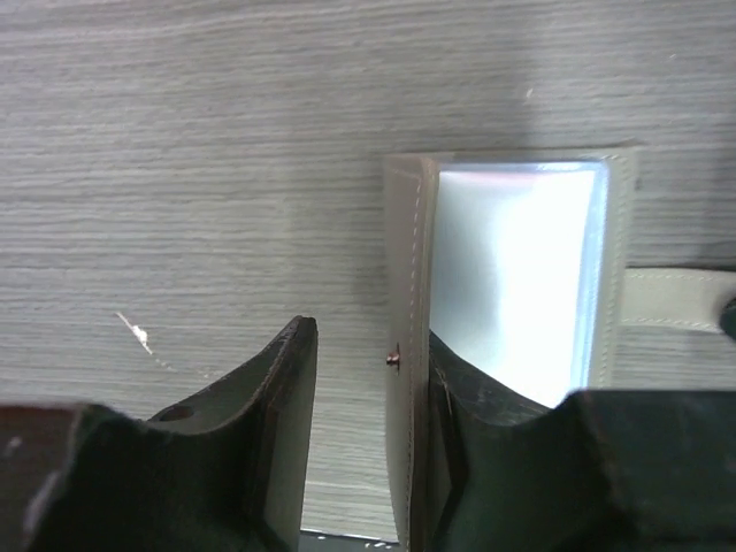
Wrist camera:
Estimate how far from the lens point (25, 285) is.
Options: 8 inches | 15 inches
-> 8 inches
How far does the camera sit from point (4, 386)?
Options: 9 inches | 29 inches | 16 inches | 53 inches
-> 9 inches
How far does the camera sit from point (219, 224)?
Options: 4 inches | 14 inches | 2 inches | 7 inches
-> 7 inches
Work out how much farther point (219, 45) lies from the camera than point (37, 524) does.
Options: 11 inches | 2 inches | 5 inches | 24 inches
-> 5 inches
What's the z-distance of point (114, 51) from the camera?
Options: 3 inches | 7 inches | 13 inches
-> 7 inches
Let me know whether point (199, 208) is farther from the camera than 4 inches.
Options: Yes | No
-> Yes
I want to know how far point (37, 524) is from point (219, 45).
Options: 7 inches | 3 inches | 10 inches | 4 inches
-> 7 inches
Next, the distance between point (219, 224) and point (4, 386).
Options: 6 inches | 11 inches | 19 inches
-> 6 inches
